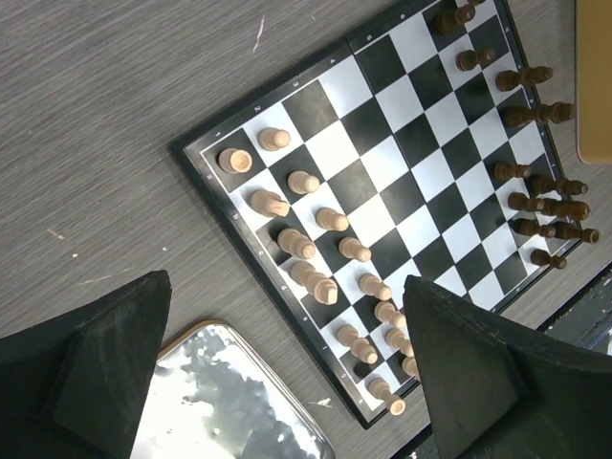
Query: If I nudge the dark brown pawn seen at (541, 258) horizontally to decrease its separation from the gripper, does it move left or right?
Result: left
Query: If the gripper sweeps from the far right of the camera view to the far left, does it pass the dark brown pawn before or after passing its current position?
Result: before
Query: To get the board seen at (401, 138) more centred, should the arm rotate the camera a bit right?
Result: yes
